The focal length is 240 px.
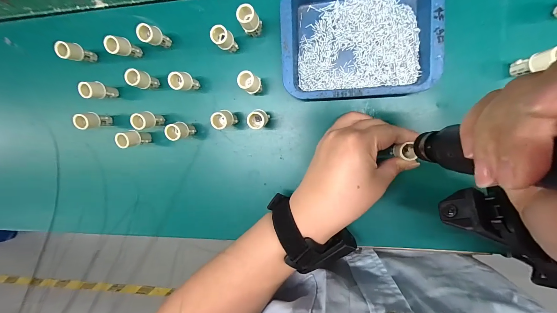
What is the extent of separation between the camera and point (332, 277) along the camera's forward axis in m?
0.241

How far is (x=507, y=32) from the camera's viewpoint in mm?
245

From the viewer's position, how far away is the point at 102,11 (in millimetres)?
298

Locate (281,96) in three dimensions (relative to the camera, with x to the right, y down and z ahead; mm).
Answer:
(3, -72, 284)

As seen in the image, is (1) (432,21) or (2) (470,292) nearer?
(2) (470,292)

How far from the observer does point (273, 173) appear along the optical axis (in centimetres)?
29.5

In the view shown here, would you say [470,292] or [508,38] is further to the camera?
[508,38]

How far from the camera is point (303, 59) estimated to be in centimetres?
26.9

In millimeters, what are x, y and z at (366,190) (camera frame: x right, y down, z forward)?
(79, 31, 211)

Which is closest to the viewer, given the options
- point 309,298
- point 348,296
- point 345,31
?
point 348,296

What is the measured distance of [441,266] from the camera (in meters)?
0.255

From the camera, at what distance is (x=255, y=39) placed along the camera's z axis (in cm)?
28.2

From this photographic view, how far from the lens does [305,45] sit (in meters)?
0.269

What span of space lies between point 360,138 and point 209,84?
198 mm

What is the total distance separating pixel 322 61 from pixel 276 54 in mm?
56

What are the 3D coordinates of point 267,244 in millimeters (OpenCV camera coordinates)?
(-10, 85, 226)

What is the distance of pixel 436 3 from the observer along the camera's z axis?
22.6cm

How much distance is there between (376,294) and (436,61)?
227 millimetres

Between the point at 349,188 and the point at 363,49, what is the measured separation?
158 millimetres

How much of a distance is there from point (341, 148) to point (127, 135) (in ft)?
0.795

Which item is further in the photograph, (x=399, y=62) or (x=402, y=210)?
(x=402, y=210)

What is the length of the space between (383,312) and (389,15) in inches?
11.02

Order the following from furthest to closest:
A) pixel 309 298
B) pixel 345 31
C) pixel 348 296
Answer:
pixel 345 31 > pixel 309 298 > pixel 348 296
